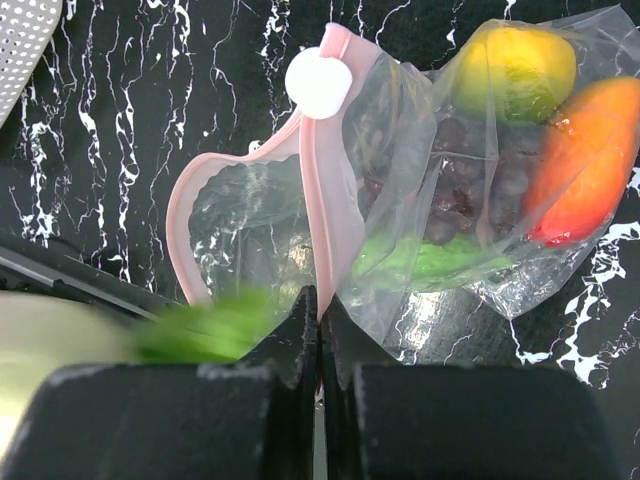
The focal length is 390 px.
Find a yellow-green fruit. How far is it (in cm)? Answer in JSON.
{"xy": [523, 65], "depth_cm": 24.7}
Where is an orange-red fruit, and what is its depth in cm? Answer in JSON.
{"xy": [590, 142], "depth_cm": 24.7}
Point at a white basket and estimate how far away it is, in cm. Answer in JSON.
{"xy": [27, 20], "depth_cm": 38.0}
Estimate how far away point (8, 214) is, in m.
0.518
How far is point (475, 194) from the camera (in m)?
0.290
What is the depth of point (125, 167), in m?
0.432
